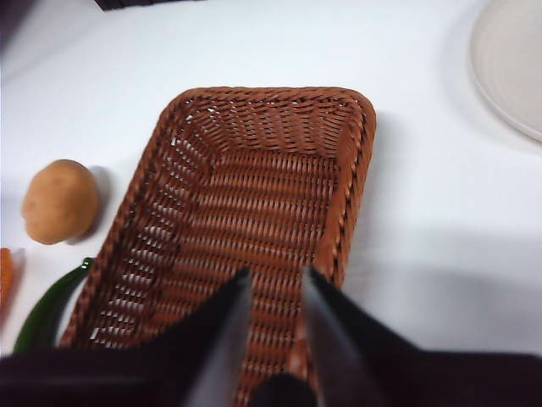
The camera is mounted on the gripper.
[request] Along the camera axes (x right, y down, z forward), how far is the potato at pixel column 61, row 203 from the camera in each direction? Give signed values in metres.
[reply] (-0.208, 0.001, 0.369)
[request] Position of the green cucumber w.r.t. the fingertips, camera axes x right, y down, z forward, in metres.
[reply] (-0.228, 0.089, 0.242)
